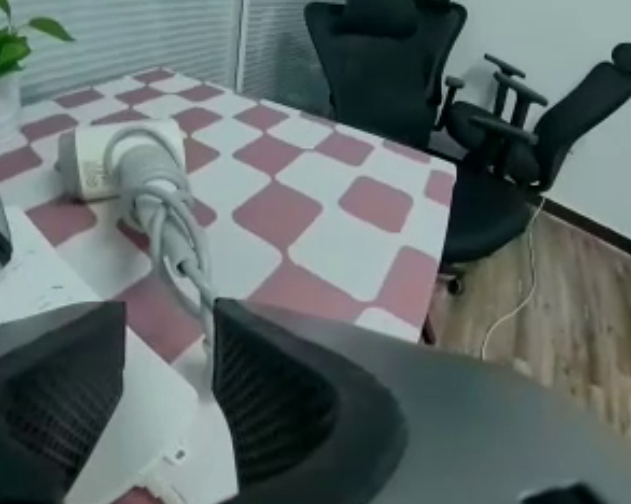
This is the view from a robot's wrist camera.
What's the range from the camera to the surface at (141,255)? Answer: 9.7 in
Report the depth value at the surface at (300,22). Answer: 44.0 in
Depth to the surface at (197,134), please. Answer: 15.8 in
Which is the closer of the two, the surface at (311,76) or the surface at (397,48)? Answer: The surface at (397,48)
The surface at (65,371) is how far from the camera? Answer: 2.3 in
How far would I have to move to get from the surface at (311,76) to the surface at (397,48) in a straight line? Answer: 18.4 in
